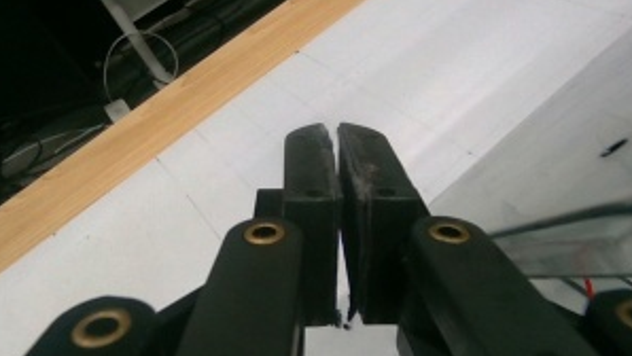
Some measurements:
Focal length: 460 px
shallower of the point at 119,337 and the point at 312,346:
The point at 119,337.
which farther the point at 7,51 or the point at 130,168:
The point at 7,51.
the point at 594,70 camera depth:
23.7 cm.
larger camera distance the point at 117,45 or the point at 181,323:
The point at 117,45.
3D distance between the point at 130,168 and the point at 117,45:
133.7 cm.
